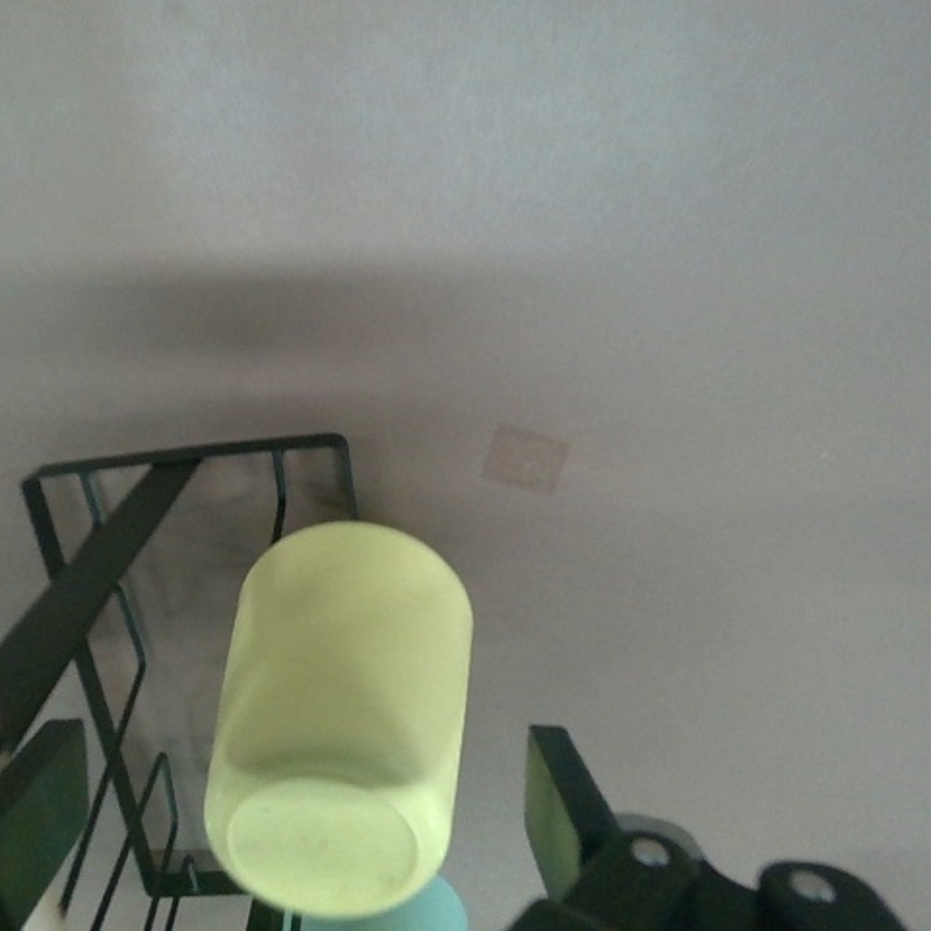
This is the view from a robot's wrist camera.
how far should the hand go to the side and up or down to be in front of the yellow cup
Report lengths in cm.
0.6 centimetres to the right and 0.4 centimetres up, roughly.

how much further forward from the gripper tips to the yellow cup
Report lengths in cm.
Something like 1.6 centimetres.

